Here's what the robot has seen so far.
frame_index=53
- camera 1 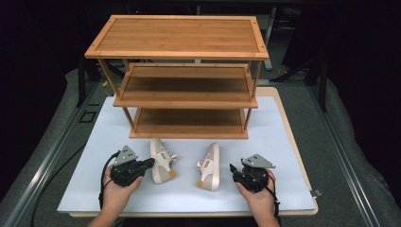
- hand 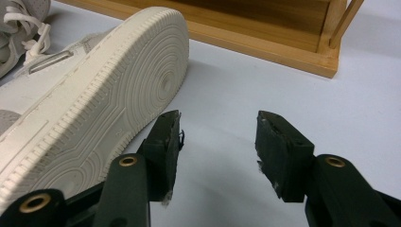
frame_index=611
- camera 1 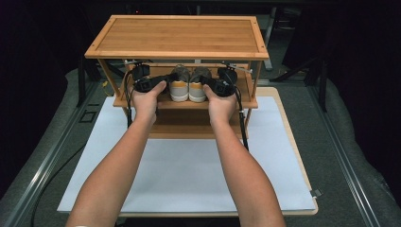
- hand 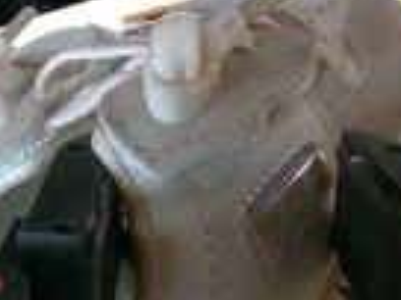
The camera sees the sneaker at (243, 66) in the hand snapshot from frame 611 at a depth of 10.9 centimetres.
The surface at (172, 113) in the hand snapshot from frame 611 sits 9.5 centimetres from the camera.
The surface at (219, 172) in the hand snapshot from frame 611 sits 9.2 centimetres from the camera.
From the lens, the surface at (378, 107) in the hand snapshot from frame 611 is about 11.8 centimetres away.
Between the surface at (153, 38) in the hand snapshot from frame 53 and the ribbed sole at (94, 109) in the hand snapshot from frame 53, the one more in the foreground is the ribbed sole at (94, 109) in the hand snapshot from frame 53.
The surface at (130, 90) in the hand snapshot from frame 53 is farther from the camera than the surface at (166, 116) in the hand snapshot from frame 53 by 3.2 centimetres.
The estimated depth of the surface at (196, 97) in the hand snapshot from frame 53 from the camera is 18.3 centimetres.
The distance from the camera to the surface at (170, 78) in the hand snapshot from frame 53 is 16.4 centimetres.
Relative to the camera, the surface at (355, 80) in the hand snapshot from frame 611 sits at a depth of 11.8 centimetres.
